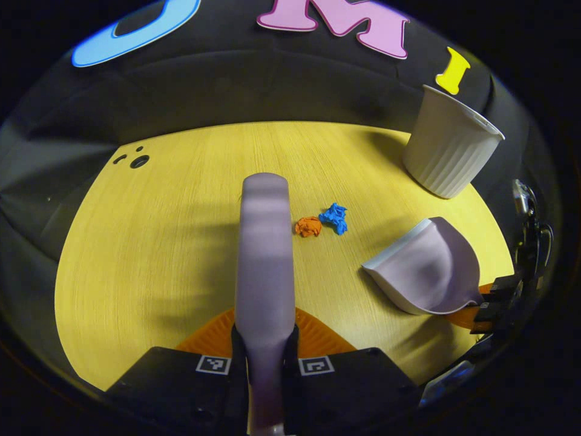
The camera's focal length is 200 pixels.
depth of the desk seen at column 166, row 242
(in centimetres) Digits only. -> 23.9
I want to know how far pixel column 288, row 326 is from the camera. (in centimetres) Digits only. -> 10.0
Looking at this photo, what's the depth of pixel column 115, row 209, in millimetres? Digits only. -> 260
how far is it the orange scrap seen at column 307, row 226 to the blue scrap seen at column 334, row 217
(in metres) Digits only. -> 0.047
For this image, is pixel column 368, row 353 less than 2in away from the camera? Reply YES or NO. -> NO.
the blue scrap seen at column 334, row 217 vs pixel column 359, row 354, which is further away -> blue scrap seen at column 334, row 217
